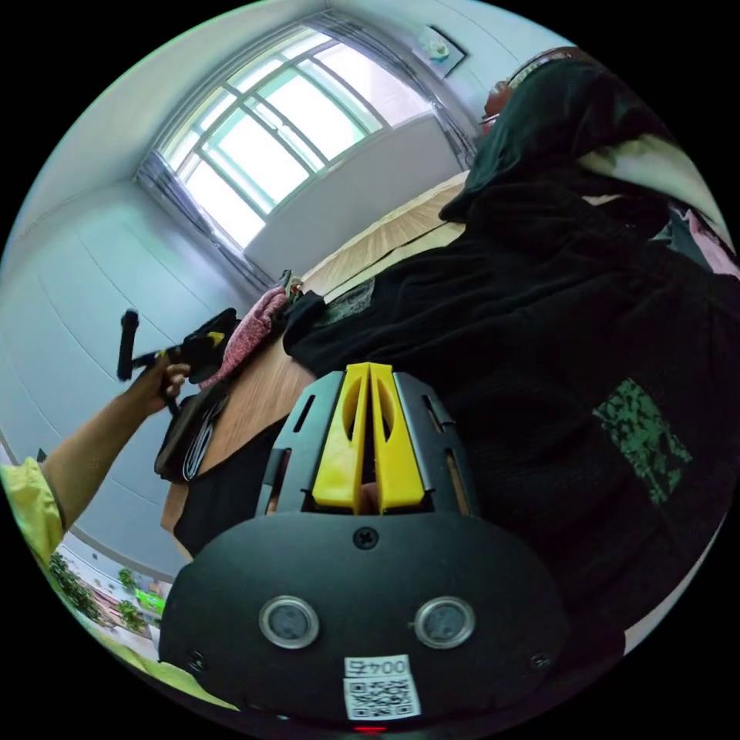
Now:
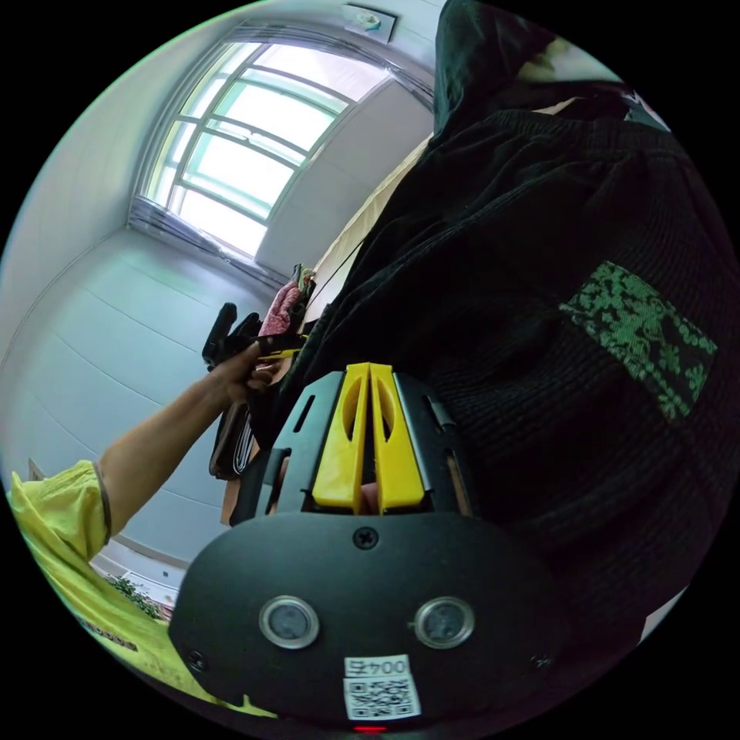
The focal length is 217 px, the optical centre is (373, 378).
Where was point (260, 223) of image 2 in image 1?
[260, 217]
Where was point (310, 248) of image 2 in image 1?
[302, 258]
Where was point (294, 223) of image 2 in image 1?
[293, 227]
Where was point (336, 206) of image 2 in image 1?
[339, 222]
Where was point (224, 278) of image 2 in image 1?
[209, 263]
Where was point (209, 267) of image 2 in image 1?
[197, 247]
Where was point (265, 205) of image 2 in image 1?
[270, 201]
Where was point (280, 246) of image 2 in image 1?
[273, 246]
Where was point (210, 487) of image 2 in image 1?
[150, 482]
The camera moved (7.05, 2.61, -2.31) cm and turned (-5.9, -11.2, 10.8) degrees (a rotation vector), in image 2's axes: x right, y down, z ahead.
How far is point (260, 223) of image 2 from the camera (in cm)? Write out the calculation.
Same point in image 1: (260, 217)
Lens distortion: too large to triangulate
Depth by eye ≈ 195.7 cm
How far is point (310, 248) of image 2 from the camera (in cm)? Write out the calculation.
Same point in image 1: (302, 258)
Lens distortion: too large to triangulate
Depth by eye ≈ 213.0 cm
